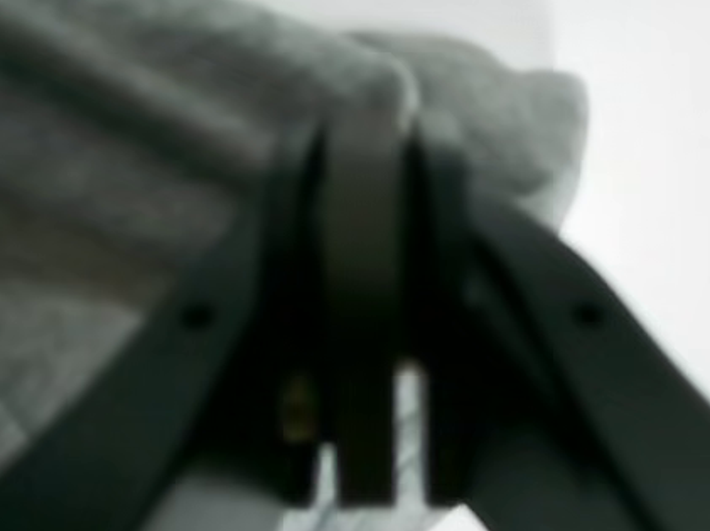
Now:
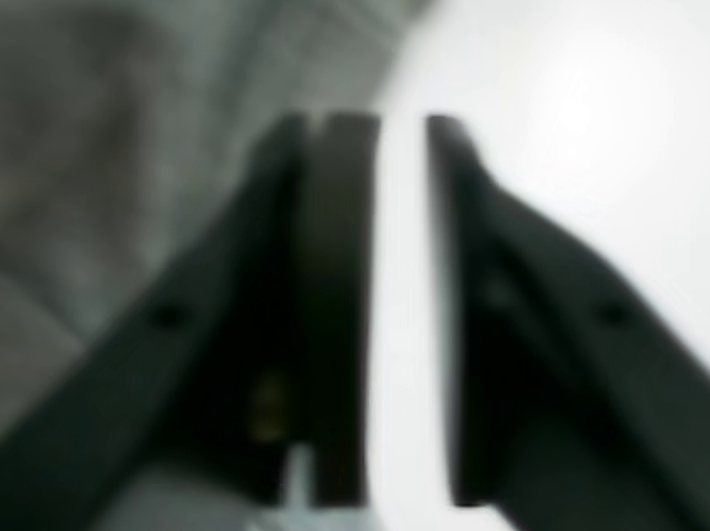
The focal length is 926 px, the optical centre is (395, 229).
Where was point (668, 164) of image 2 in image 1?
hidden
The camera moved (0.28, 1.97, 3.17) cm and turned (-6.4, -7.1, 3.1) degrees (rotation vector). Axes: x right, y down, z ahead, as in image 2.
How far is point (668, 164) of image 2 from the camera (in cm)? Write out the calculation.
Match in image 1: hidden, so can't triangulate
Depth by eye ≈ 19.9 cm
